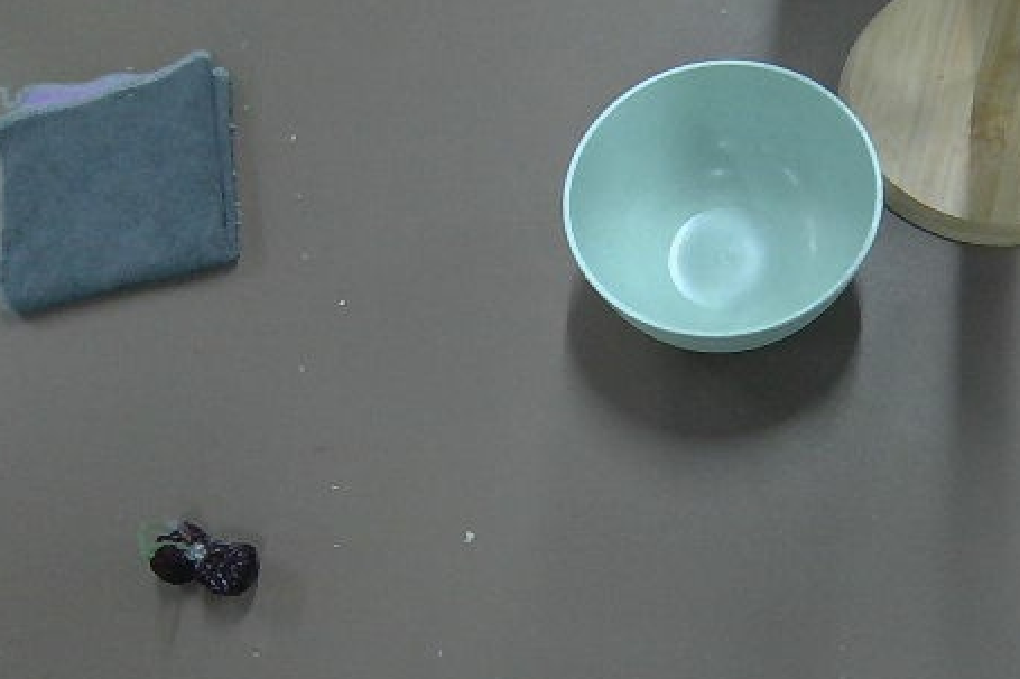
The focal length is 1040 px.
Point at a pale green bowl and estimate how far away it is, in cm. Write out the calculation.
Pixel: (725, 184)
Opposite edges: (616, 309), (830, 95)
Apparent size = √((830 − 616)² + (309 − 95)²) = 303 px
Actual size ≈ 13.0 cm
Distance from the camera = focal length × actual size / apparent size = 1040 × 13.0 / 303 = 44.6 cm
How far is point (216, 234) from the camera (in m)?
0.51
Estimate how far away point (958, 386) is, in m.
0.46
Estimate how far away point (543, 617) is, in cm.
45.0
